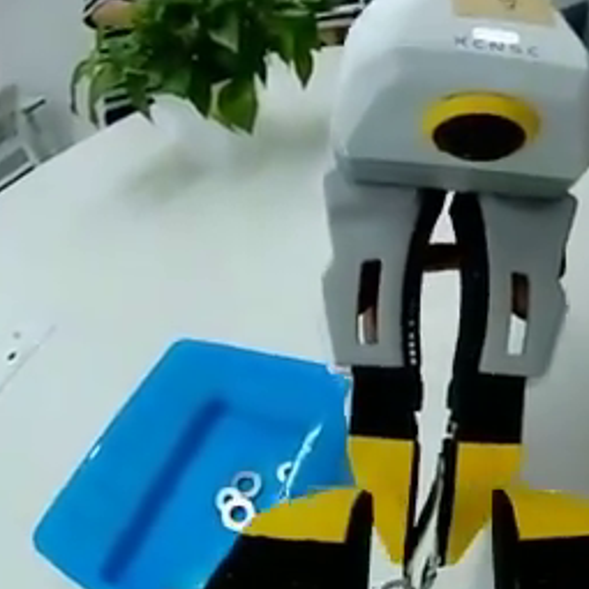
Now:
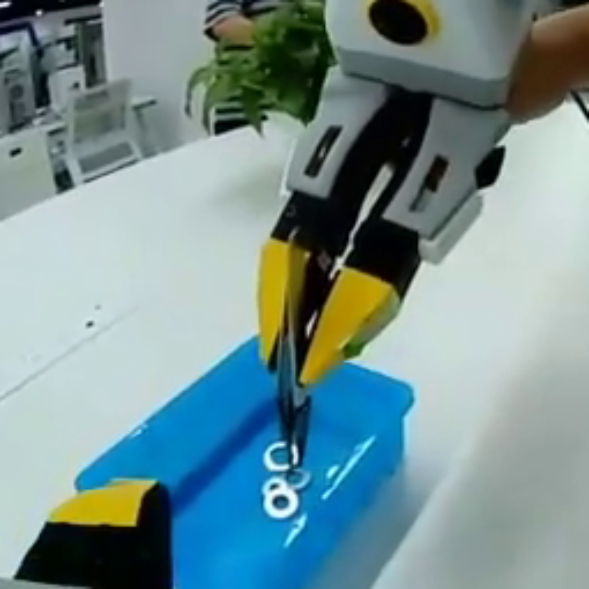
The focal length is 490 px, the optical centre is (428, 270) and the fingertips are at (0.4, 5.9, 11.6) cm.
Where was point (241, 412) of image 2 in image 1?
[180, 423]
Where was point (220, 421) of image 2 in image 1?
[162, 441]
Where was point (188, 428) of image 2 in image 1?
[130, 456]
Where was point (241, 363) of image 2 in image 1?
[170, 370]
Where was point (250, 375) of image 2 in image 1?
[182, 380]
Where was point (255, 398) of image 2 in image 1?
[191, 406]
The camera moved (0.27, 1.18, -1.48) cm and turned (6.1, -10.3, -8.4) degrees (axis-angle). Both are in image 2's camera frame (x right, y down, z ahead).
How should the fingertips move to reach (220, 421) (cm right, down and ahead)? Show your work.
Same point in image 1: (162, 441)
Lens distortion: large, but it has little effect on this depth
Corrected for the turn = (162, 441) rotated by (-6.1, 10.3, 8.4) degrees = (235, 452)
Disparity in y = 452 - 421 = 31 px
Pixels from centre = 452 - 270 = 182 px
Depth = (focal length * move down - pixels from centre * move ahead) / disparity = (490 * 1.18 - 182 * (-1.48)) / 31 = (578.2 - (-269.36)) / 31 = 847.56 / 31 = 27.3 cm
Right of the camera ~ -12.9 cm
Down from the camera ~ 9.4 cm
Offset = (right, down, depth) - fingertips = (-12.9, 9.4, 27.3) - (0.4, 5.9, 11.6) = (-13.3, 3.5, 15.7) cm
Is that point where the fingertips would close? no
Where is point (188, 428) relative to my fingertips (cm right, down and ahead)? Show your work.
Same point in image 1: (130, 456)
Lens distortion: too large to triangulate
Estimated depth ~ 25.8 cm
Right of the camera ~ -14.5 cm
Down from the camera ~ 9.5 cm
Offset = (right, down, depth) - fingertips = (-14.5, 9.5, 25.8) - (0.4, 5.9, 11.6) = (-14.9, 3.6, 14.2) cm
Is that point where the fingertips would close? no
